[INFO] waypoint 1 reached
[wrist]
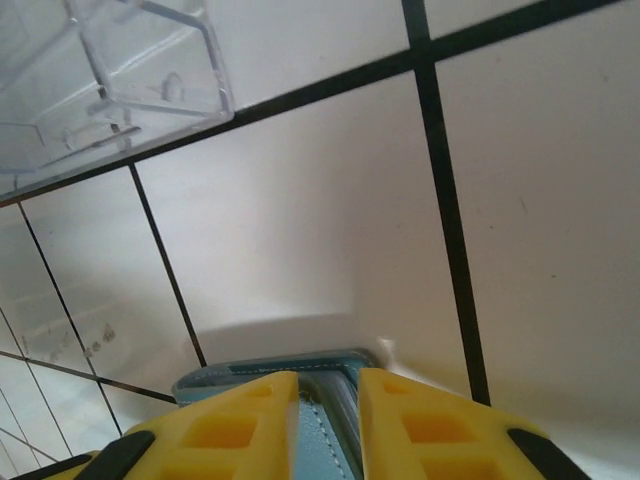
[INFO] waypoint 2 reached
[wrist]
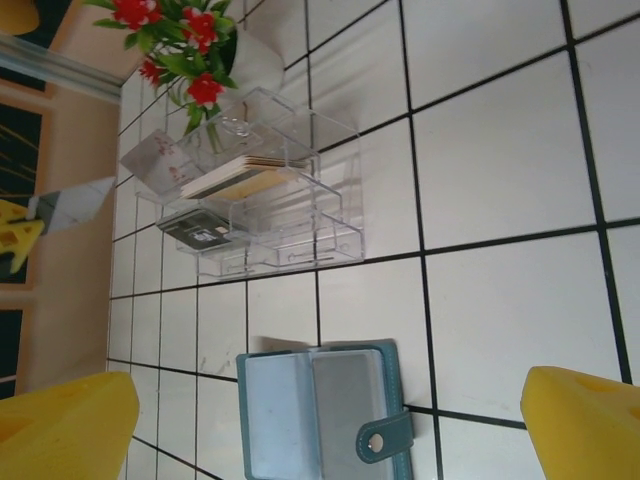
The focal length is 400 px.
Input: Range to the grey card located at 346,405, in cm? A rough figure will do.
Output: 28 cm
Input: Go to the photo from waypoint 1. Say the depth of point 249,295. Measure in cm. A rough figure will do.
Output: 12 cm
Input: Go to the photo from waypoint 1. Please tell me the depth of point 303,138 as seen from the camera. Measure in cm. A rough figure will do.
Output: 9 cm
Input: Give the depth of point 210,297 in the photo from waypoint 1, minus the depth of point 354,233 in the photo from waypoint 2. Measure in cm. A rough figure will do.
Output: -17 cm
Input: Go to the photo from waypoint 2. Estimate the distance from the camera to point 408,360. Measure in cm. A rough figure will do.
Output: 26 cm
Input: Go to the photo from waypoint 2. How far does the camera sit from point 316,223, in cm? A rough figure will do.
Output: 33 cm
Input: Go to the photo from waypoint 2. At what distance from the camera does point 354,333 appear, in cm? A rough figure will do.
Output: 29 cm
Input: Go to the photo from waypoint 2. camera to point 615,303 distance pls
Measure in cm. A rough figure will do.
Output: 19 cm
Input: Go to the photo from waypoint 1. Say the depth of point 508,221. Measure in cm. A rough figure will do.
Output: 7 cm
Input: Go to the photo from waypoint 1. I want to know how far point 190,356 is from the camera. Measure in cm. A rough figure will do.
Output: 15 cm
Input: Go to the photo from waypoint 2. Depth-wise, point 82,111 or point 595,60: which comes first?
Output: point 595,60
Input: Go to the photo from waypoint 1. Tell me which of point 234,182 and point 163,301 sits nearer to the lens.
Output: point 234,182
